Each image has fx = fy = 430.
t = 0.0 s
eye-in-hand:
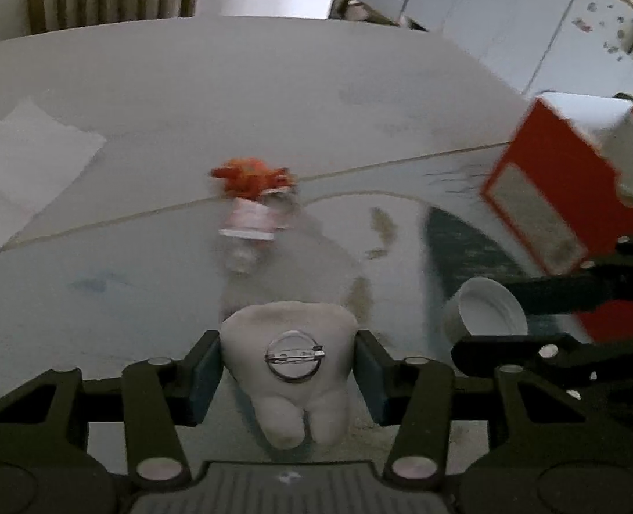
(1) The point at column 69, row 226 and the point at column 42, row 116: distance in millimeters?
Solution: 129
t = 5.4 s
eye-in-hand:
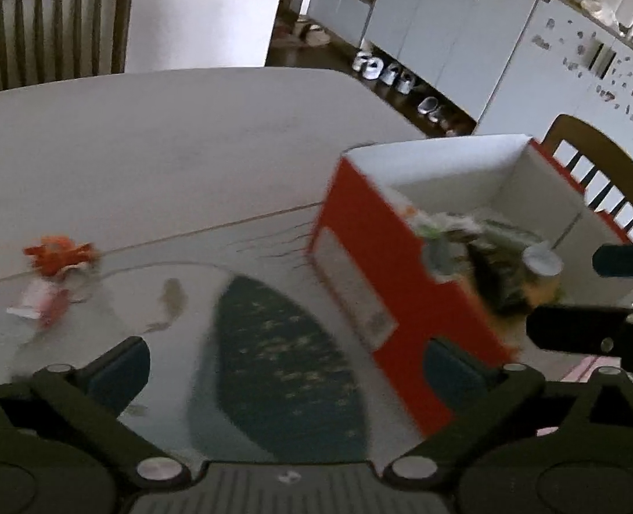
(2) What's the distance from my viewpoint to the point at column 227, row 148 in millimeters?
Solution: 450
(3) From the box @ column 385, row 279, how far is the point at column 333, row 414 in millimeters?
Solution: 100
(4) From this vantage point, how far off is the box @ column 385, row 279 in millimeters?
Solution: 297
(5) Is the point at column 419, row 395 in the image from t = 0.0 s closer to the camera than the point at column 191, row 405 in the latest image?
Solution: Yes
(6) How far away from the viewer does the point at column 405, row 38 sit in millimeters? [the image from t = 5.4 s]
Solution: 2268
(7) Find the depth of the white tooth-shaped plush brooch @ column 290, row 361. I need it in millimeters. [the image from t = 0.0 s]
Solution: 144
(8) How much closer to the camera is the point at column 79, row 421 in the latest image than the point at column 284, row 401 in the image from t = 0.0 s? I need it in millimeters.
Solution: 73
